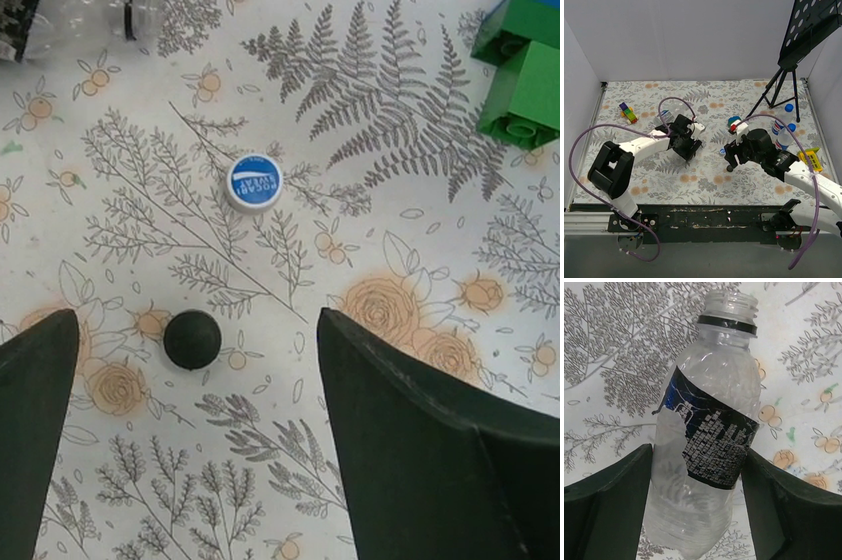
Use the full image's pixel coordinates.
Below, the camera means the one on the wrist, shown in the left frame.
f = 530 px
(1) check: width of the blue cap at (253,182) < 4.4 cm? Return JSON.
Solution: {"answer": true}
